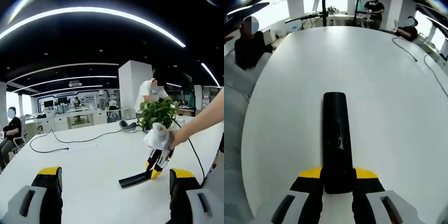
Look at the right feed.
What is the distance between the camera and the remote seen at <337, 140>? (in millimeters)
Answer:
about 125 millimeters
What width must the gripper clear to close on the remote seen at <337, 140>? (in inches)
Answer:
about 1.5 inches
